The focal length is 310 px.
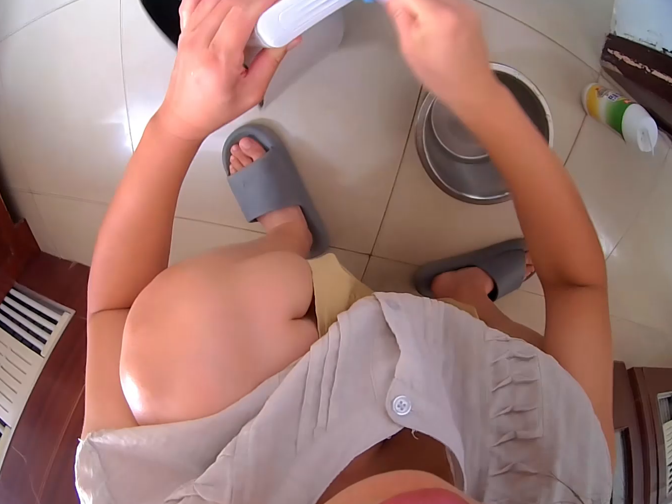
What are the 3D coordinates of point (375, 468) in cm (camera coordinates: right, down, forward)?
(3.5, 16.1, 18.7)

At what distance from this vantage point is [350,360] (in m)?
0.175

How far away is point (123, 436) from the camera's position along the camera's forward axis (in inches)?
4.66

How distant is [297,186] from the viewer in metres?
0.491

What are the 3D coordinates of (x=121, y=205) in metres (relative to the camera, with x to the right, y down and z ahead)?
(-0.184, -0.043, 0.217)

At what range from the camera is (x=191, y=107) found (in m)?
0.190

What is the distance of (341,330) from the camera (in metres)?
0.190

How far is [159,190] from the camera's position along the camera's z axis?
22.2cm

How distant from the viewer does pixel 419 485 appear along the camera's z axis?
89 mm

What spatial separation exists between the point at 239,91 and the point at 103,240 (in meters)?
0.182

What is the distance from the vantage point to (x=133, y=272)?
0.227 metres

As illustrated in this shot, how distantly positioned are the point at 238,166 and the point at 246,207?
0.230ft

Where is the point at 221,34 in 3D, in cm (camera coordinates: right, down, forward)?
(-6.9, -14.3, 15.1)

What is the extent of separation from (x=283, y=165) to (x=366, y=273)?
275 millimetres

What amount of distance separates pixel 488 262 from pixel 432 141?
0.260 m

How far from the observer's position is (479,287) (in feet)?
1.696

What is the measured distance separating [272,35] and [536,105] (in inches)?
13.13
